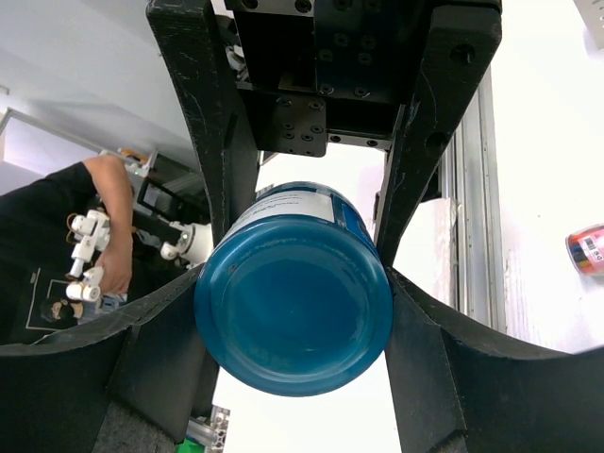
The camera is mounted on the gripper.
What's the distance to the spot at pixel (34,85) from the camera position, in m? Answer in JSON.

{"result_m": 2.321}

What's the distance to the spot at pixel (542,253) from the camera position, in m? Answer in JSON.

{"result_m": 0.417}

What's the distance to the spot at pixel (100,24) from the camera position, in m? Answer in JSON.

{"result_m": 2.320}

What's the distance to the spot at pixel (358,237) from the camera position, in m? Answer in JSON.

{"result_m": 0.116}

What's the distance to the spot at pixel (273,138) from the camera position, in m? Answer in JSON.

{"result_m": 0.165}

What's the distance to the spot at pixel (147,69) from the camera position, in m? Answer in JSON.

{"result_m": 2.493}

